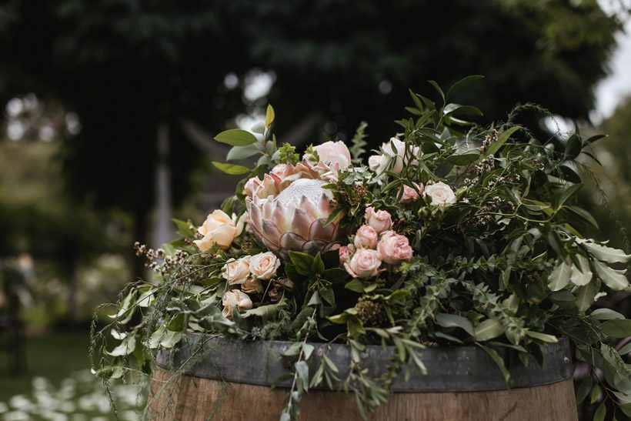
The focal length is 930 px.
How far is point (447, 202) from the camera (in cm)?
127.1
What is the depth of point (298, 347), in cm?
119.4
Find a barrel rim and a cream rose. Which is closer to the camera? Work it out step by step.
Barrel rim: pixel (435, 360), depth ≈ 119.2 cm
Cream rose: pixel (219, 231), depth ≈ 141.2 cm
Comparison: 119.2 < 141.2
Answer: barrel rim
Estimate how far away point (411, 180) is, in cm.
131.4
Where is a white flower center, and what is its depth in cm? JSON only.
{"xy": [302, 191], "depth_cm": 131.1}
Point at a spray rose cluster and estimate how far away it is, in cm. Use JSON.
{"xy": [374, 246], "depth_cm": 124.6}
